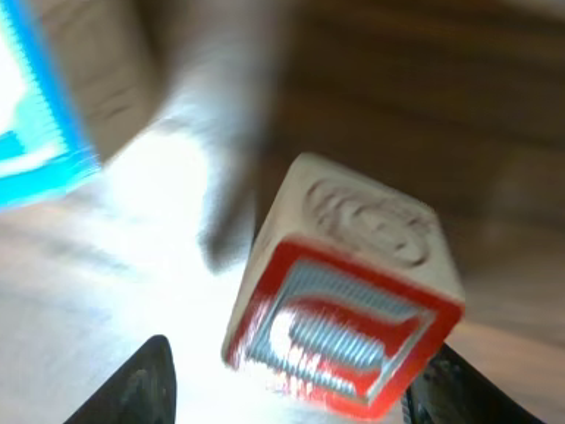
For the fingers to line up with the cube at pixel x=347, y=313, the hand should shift 1.1 centimeters to the right.
